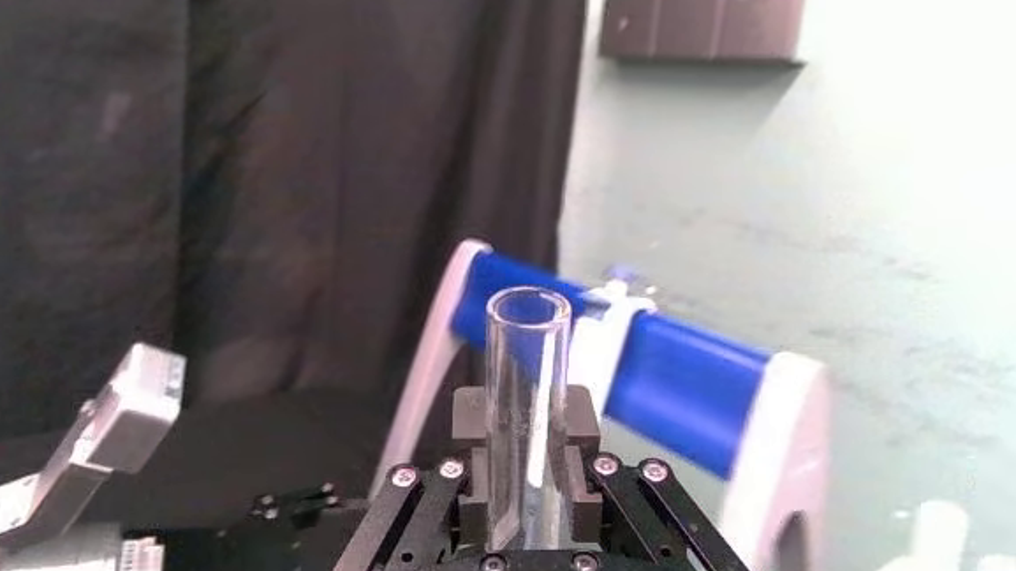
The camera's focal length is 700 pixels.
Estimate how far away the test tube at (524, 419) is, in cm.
14.4
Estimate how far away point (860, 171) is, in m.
0.71
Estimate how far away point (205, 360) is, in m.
0.81
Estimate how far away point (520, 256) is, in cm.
96.0
